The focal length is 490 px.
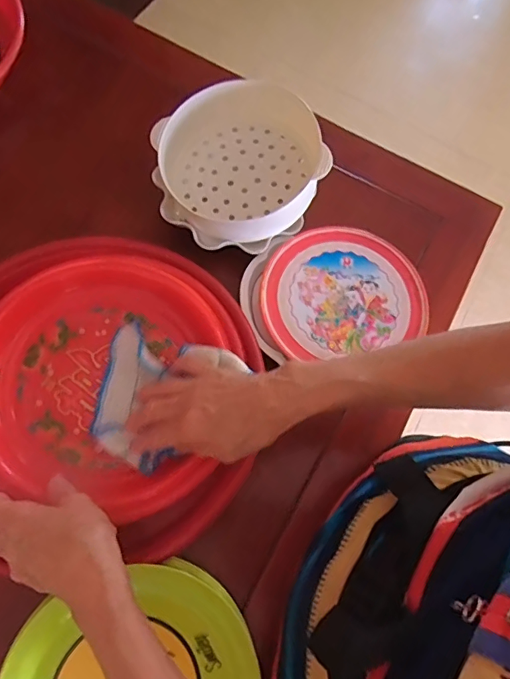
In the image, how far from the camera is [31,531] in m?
0.349

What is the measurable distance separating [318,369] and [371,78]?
1.802 m

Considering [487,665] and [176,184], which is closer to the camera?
[487,665]

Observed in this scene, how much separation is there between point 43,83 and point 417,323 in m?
0.585

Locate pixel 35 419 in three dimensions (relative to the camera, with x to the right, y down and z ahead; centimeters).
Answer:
(-20.4, 7.4, 45.2)

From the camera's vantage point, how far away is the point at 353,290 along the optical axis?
20.24 inches

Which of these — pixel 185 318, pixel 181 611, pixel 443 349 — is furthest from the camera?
pixel 185 318

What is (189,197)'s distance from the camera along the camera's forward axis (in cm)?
54.5

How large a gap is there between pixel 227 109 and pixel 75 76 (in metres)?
0.243

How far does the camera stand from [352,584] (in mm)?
314

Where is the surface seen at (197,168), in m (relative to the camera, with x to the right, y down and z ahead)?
(-0.066, -0.197, 0.557)

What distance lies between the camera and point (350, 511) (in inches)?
15.02

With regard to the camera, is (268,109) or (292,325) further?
(268,109)

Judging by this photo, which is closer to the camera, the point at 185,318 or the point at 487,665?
the point at 487,665

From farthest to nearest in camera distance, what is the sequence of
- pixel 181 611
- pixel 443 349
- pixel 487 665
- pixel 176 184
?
pixel 176 184 > pixel 181 611 > pixel 443 349 > pixel 487 665

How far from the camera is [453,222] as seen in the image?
603 millimetres

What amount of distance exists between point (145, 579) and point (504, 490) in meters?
0.283

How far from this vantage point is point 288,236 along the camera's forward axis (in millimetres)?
533

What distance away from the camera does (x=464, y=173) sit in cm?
189.4

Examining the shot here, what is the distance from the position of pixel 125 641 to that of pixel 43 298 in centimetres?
31.8

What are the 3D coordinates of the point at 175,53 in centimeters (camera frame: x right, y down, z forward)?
(-10.6, -38.4, 65.1)

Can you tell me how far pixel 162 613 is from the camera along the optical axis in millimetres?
399

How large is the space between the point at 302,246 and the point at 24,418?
1.070 feet
